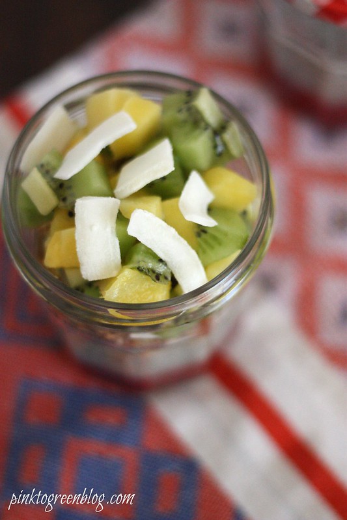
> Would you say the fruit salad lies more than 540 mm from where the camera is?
Nope.
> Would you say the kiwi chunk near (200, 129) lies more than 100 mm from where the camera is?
Yep.
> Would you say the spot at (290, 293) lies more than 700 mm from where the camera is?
Nope.
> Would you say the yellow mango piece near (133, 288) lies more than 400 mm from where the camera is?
Nope.
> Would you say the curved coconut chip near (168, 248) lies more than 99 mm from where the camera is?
Yep.
